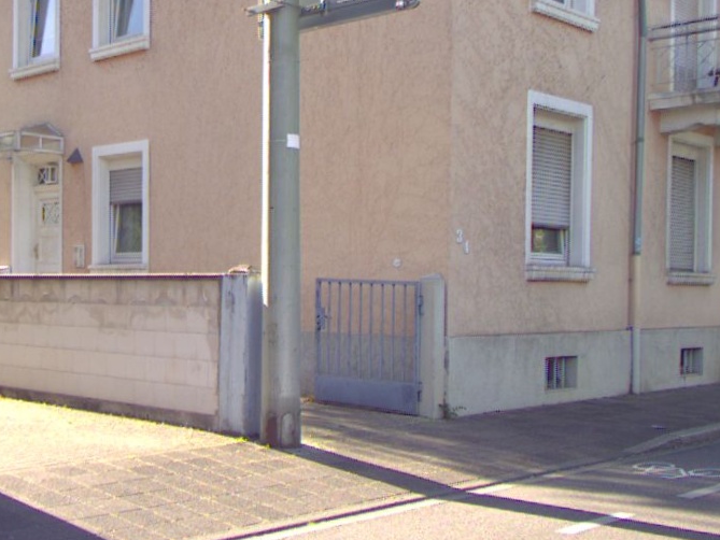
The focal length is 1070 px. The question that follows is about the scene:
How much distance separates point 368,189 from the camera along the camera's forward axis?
44.0ft

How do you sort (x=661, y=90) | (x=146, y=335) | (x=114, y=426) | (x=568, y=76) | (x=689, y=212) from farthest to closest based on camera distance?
(x=689, y=212), (x=661, y=90), (x=568, y=76), (x=146, y=335), (x=114, y=426)

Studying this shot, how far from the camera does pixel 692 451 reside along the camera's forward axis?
11.5 metres

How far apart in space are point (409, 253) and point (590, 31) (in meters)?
4.27

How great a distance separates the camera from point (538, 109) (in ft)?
47.8

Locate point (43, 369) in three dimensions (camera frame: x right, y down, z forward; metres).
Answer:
(-3.58, 1.10, 11.77)

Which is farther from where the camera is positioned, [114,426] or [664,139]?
[664,139]

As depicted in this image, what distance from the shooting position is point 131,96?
15.9 m

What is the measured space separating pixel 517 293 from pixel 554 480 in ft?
15.6

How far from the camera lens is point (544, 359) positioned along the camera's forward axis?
14303 mm

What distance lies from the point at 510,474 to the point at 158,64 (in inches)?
340

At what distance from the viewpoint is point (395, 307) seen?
13011mm

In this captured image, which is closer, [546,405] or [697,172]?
[546,405]

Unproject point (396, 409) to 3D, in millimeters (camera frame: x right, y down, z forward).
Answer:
(369, 1521, 12514)

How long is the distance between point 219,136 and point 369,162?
254 cm

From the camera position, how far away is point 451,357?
1267 centimetres

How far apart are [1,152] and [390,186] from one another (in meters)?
8.02

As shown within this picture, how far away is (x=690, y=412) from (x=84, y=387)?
7.19m

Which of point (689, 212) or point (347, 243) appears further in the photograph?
point (689, 212)

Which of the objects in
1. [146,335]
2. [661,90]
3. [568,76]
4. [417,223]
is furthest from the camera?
[661,90]

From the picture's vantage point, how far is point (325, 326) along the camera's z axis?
13.7m

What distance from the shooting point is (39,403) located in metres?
11.2

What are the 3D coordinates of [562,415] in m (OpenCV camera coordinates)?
(2.20, 1.59, 13.04)
